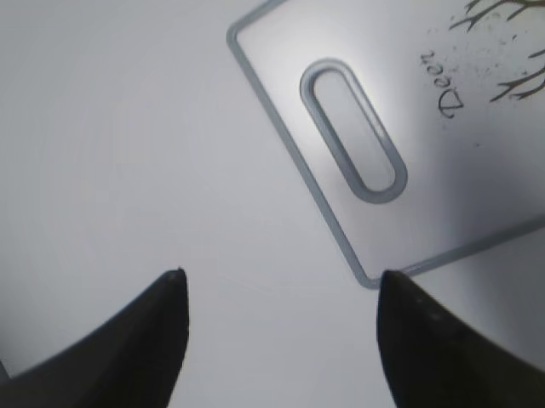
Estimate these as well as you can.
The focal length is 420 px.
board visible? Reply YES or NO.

YES

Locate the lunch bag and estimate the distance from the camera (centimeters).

The camera can't see the lunch bag from here.

